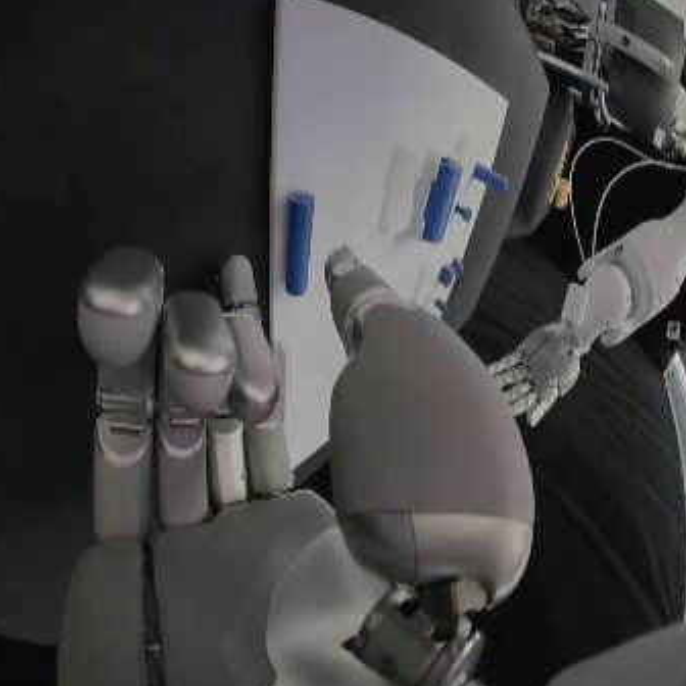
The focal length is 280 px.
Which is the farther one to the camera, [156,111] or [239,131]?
[239,131]

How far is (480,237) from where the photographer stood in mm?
502

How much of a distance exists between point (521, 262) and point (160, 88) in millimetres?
2520

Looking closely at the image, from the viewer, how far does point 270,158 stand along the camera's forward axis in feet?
0.419

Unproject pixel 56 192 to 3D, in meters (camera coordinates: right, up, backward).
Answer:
(-0.108, 0.048, -0.061)

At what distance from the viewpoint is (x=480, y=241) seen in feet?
1.695

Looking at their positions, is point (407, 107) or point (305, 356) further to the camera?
point (305, 356)

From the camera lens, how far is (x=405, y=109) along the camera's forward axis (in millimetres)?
176

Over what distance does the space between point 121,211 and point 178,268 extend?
0.039m

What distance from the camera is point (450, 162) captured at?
21.0 cm

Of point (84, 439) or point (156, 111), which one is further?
point (84, 439)

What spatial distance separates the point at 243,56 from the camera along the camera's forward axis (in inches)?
3.58

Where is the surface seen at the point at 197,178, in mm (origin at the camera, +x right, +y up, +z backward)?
(-66, 62, -106)

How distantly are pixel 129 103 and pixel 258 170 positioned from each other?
0.070m

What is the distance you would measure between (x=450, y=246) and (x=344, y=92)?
27.3cm

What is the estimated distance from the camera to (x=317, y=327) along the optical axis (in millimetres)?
233

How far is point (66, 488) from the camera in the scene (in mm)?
117

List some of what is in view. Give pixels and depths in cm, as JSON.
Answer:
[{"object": "bar", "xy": [299, 241], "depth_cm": 14.7}]
